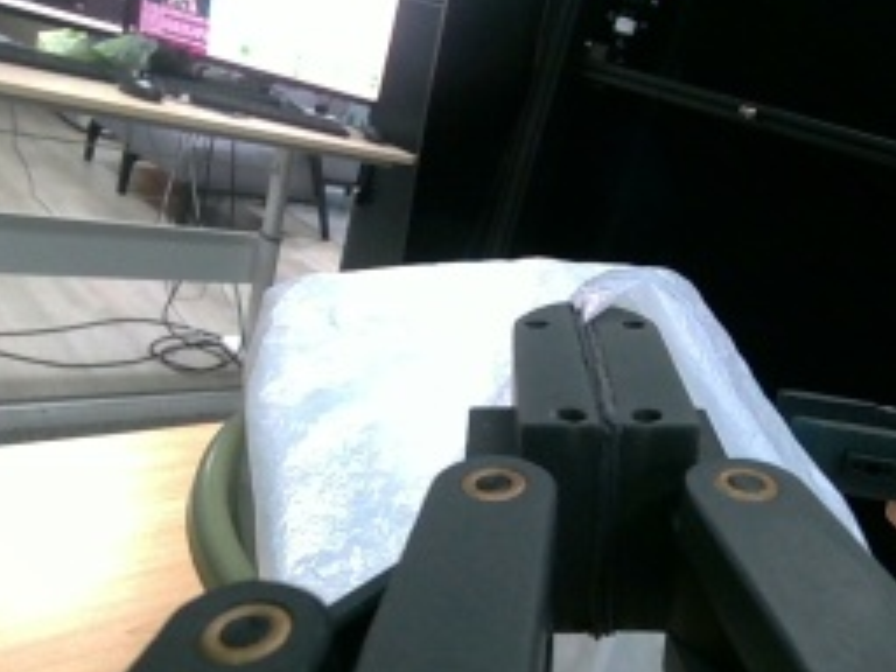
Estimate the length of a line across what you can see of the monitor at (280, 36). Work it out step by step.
True size: about 55.0 cm
Endpoints: (148, 36), (390, 36)
Size in the image = 390 - 148 = 242 px
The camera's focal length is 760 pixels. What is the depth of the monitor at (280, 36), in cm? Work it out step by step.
Depth = focal length * true size / size in the image = 760 * 55.0 / 242 = 172.7 cm
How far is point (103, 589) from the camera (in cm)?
42.4
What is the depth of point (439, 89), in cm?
166.9
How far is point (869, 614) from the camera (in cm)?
5.9
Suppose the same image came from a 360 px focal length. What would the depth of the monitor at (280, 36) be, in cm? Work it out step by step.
Depth = focal length * true size / size in the image = 360 * 55.0 / 242 = 81.8 cm
